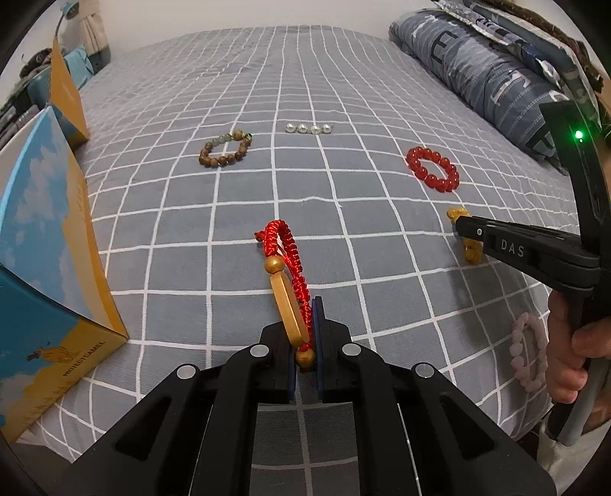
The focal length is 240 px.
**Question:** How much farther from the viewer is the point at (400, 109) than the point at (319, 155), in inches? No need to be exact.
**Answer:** 5

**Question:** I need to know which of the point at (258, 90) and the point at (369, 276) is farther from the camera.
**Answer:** point at (258, 90)

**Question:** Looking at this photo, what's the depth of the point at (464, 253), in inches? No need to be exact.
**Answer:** 7

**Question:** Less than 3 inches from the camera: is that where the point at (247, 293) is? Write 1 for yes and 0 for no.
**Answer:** 0

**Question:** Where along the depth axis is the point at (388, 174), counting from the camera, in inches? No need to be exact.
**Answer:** 9

